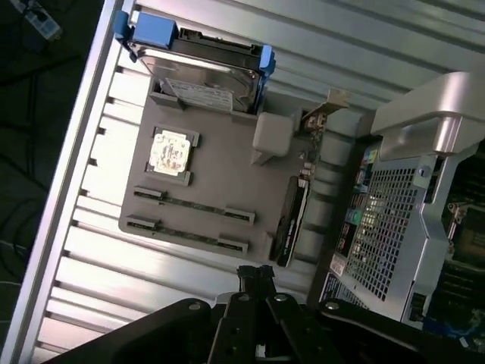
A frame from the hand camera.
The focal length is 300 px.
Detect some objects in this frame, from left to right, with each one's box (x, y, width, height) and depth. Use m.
white power strip: [9, 0, 53, 41]; 1.137 m
hard drive: [114, 12, 161, 102]; 0.224 m
gray parts tray: [119, 97, 192, 165]; 0.362 m
computer processor: [149, 130, 42, 46]; 0.349 m
gray plastic block: [252, 112, 42, 45]; 0.227 m
silver computer case: [334, 72, 151, 256]; 0.232 m

